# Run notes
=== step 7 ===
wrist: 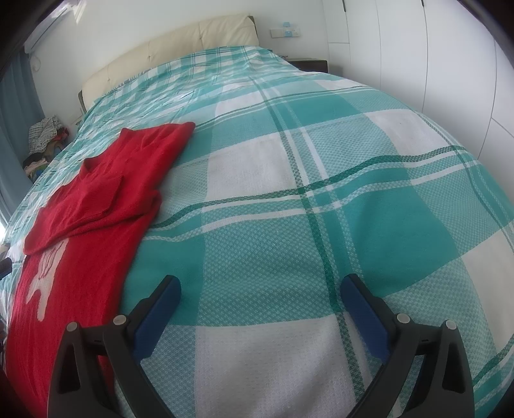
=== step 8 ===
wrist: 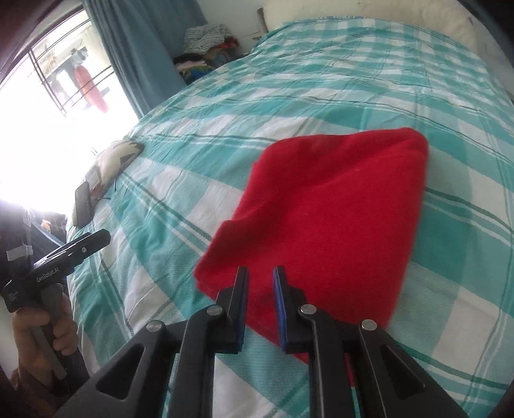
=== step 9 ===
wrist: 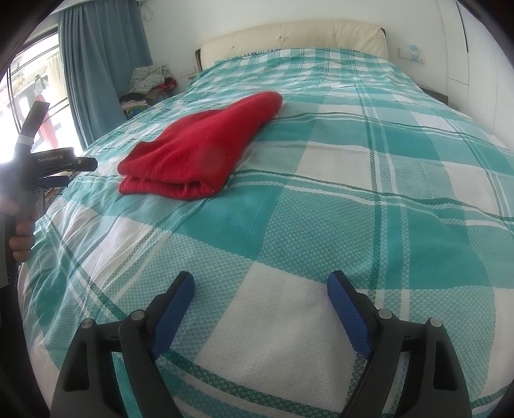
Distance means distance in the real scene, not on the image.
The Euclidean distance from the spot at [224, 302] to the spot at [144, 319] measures 48 mm.
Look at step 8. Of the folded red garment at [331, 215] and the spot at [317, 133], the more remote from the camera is the spot at [317, 133].
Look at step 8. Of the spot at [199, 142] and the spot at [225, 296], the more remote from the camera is the spot at [199, 142].
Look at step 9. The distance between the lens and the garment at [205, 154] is 185 mm.
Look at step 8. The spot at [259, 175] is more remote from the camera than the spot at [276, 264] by 57 mm.
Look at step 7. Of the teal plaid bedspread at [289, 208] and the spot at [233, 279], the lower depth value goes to the spot at [233, 279].
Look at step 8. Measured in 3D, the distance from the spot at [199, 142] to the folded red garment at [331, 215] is 337 mm.
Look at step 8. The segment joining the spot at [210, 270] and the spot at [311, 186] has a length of 124 mm.
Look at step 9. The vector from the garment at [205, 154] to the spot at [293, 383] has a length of 196 mm.
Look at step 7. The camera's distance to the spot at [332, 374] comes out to 64 mm.
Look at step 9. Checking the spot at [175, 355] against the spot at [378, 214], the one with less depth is the spot at [175, 355].
